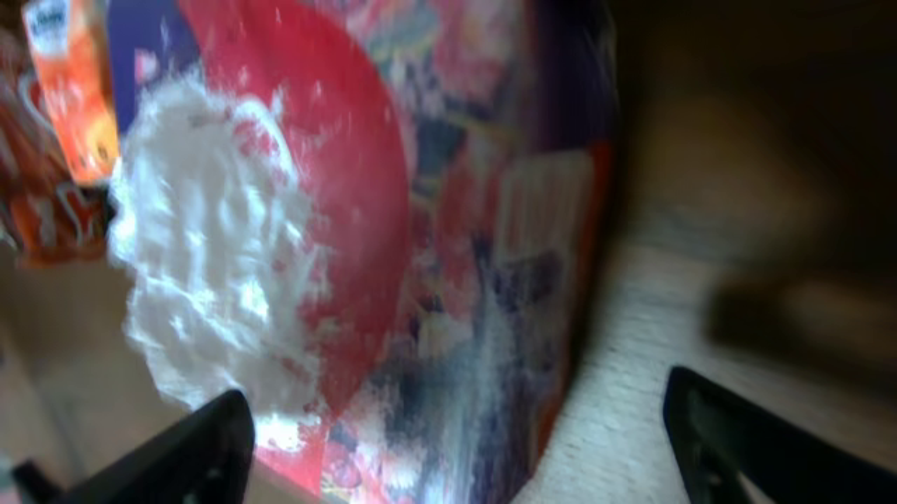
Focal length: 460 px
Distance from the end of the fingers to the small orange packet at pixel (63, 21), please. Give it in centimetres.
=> The small orange packet at pixel (63, 21) is 19.6 centimeters away.
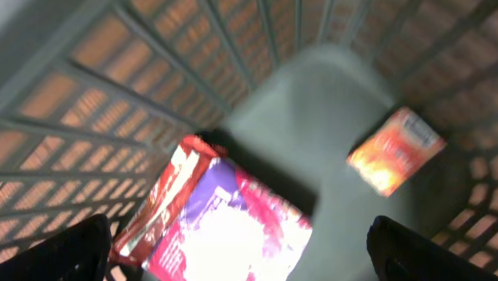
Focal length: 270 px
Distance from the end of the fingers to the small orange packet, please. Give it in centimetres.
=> The small orange packet is 22.9 centimeters away.
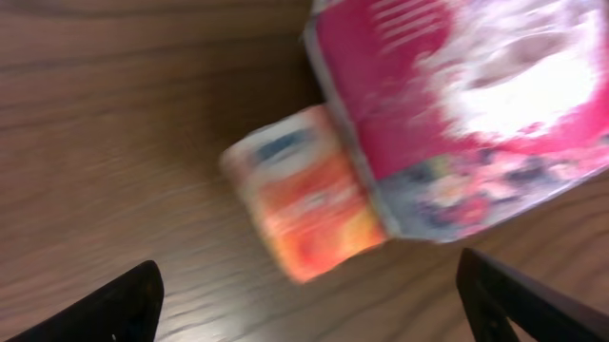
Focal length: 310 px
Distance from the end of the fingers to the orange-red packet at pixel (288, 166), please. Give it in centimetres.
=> The orange-red packet is 5.6 centimeters away.
